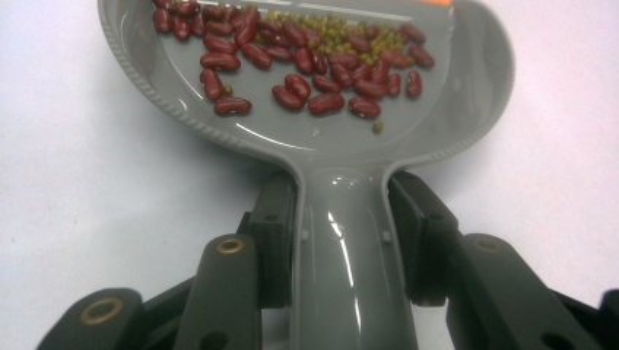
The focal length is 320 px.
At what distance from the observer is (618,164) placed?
0.537 ft

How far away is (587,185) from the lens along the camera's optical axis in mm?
154

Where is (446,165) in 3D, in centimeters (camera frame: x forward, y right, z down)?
(14.2, 6.1, -0.4)

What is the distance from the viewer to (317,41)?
5.99 inches

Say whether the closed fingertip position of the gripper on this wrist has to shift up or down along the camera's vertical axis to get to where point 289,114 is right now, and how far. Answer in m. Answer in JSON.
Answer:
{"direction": "up", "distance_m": 0.032}

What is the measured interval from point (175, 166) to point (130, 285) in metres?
0.045

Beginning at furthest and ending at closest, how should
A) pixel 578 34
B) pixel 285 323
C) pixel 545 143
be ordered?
pixel 578 34
pixel 545 143
pixel 285 323

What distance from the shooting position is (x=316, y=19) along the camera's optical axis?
0.165 metres

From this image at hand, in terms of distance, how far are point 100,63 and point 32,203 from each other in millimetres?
68

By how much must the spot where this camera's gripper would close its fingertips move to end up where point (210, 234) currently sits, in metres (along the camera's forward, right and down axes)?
(0.002, -0.046, 0.014)

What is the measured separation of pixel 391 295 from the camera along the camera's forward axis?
0.077m

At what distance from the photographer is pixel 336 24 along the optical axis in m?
0.166

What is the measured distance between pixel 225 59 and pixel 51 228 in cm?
8.9

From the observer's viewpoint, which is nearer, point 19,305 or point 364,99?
point 19,305

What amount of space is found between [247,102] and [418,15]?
0.385 feet

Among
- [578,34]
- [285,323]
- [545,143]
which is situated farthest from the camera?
[578,34]

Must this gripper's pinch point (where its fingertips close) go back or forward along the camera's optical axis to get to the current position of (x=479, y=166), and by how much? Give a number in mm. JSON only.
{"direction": "forward", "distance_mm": 35}

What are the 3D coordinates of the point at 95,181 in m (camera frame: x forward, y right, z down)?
(0.116, -0.079, 0.002)

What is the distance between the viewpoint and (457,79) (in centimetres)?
15.6

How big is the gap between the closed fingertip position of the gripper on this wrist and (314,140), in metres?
0.023

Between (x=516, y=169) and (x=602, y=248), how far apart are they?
0.047 metres

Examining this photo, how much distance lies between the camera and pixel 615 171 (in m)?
0.161

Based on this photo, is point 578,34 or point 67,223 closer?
point 67,223

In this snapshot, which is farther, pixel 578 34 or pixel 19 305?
pixel 578 34

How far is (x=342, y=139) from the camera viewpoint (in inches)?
4.87

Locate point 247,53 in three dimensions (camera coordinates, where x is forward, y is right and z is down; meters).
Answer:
(0.141, -0.028, -0.055)

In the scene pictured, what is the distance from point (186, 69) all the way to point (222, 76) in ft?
0.050
